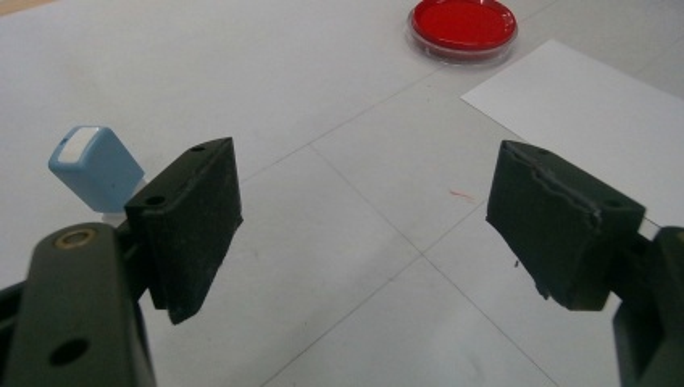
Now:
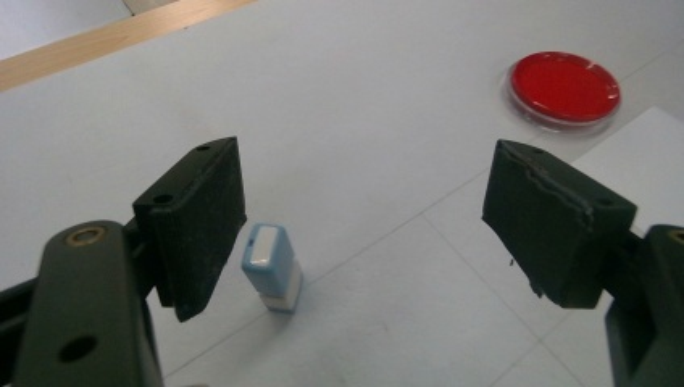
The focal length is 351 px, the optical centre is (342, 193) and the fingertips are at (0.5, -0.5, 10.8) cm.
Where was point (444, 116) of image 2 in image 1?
[344, 57]
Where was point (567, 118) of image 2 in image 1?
[467, 49]
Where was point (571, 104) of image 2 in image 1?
[471, 36]
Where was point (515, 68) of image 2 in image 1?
[415, 10]
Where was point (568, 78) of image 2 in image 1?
[466, 14]
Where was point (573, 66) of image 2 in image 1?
[470, 4]
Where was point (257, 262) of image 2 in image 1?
[65, 159]
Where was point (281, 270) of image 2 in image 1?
[101, 172]
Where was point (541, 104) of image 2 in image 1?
[442, 39]
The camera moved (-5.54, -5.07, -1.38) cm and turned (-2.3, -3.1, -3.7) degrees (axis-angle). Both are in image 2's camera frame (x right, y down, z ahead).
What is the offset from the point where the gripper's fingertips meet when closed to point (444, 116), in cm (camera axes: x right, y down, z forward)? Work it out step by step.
Match in image 1: (344, 57)
Lens distortion: small
With the camera's turn undone = (344, 57) rotated by (2.3, 3.1, 3.7) degrees = (373, 41)
Disparity in y = 41 - 116 = -75 px
Pixels from centre = 41 - 193 = -152 px
Depth = (focal length × move down - pixels from centre × move ahead) / disparity = (351 × (-5.07) - (-152) × (-1.38)) / (-75) = (-1779.57 - 209.76) / (-75) = -1989.33 / (-75) = 26.5 cm
Right of the camera = (x - centre x) × depth / focal length = (444 - 342) × 26.5 / 351 = 7.7 cm
Down from the camera = (y - centre y) × depth / focal length = (116 - 193) × 26.5 / 351 = -5.8 cm
Offset = (right, down, depth) - fingertips = (7.7, -5.8, 26.5) - (0.5, -0.5, 10.8) = (7.2, -5.3, 15.7) cm
Is that point where the fingertips would close? no
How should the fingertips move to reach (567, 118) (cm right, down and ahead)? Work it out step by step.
Match in image 1: (467, 49)
Lens distortion: small
With the camera's turn undone = (467, 49) rotated by (2.3, 3.1, 3.7) degrees = (501, 38)
Disparity in y = 38 - 118 = -80 px
Pixels from centre = 38 - 193 = -155 px
Depth = (focal length × move down - pixels from centre × move ahead) / disparity = (351 × (-5.07) - (-155) × (-1.38)) / (-80) = (-1779.57 - 213.9) / (-80) = -1993.47 / (-80) = 24.9 cm
Right of the camera ≈ 16.1 cm
Down from the camera ≈ -5.4 cm
Offset = (right, down, depth) - fingertips = (16.1, -5.4, 24.9) - (0.5, -0.5, 10.8) = (15.6, -4.9, 14.1) cm
Is that point where the fingertips would close? no
